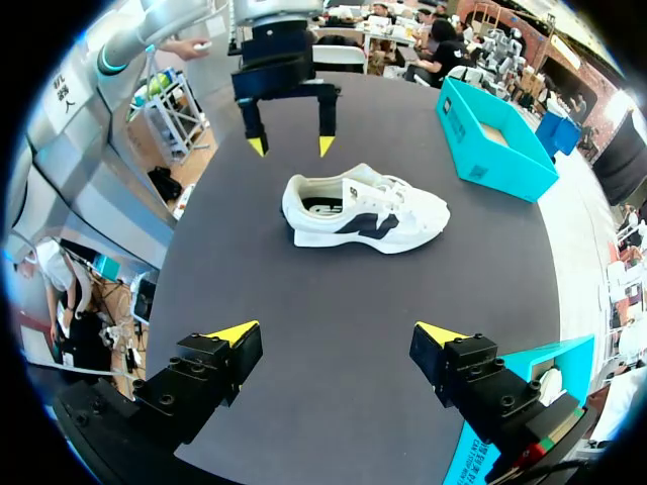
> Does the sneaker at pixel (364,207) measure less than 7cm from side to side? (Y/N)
N
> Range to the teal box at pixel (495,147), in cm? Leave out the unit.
32.1
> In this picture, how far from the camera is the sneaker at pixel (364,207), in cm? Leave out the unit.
29.3
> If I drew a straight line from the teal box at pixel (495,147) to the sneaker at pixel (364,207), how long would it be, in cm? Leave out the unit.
34.0
